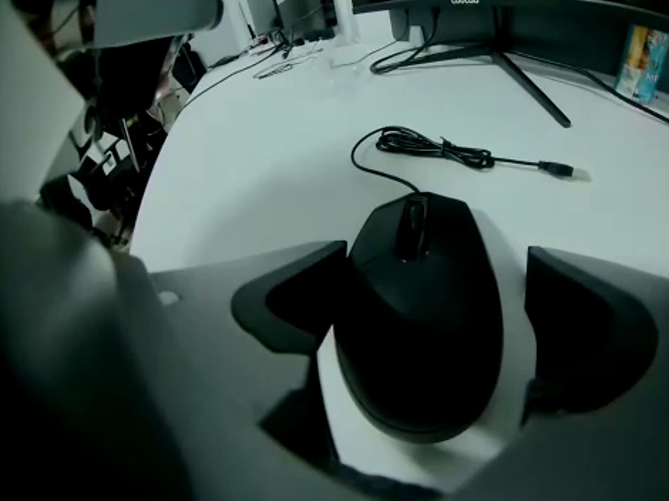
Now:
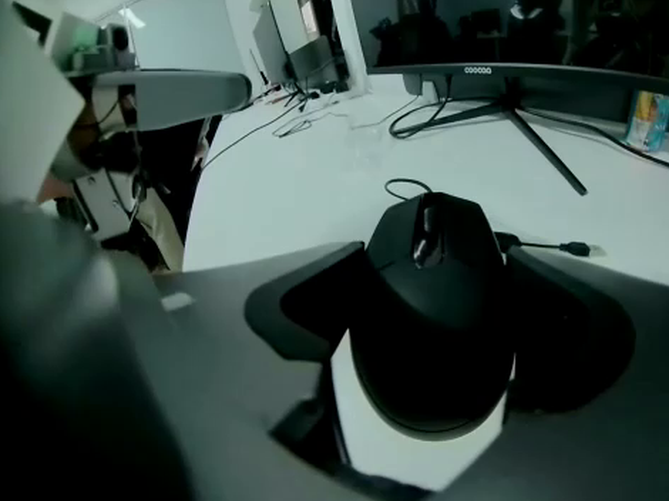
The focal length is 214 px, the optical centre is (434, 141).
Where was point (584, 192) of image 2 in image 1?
[568, 125]
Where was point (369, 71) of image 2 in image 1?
[354, 11]
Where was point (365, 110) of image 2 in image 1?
[348, 52]
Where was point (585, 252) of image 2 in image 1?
[568, 172]
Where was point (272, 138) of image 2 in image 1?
[252, 80]
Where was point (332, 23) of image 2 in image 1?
out of view
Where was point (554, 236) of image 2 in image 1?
[534, 162]
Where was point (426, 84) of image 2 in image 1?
[413, 29]
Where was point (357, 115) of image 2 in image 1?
[339, 56]
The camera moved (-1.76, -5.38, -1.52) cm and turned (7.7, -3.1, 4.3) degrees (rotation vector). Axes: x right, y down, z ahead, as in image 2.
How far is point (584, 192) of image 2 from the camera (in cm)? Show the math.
Match in image 1: (568, 125)
Lens distortion: too large to triangulate
Depth ≈ 19.9 cm
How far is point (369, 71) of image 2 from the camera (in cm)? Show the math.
Match in image 1: (354, 11)
Lens distortion: too large to triangulate
Depth ≈ 47.5 cm
